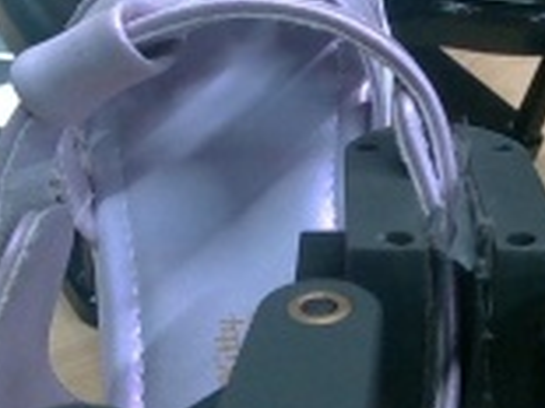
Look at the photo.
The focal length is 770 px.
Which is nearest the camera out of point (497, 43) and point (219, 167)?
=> Point (219, 167)
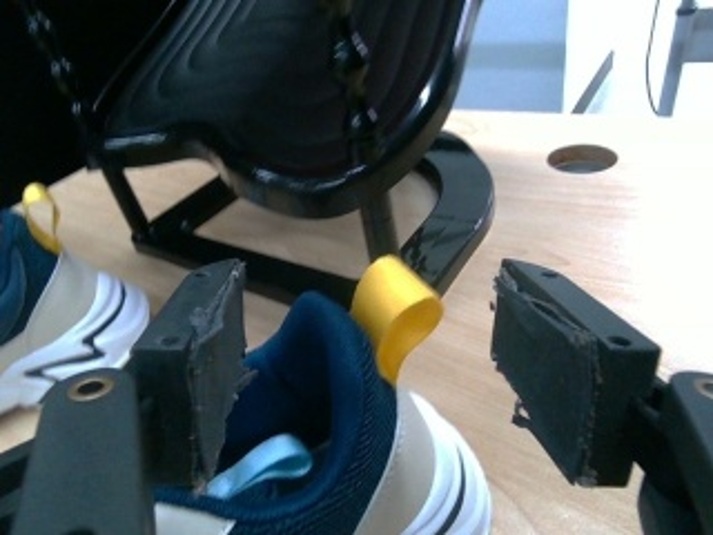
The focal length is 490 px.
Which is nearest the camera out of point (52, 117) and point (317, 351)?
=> Point (317, 351)
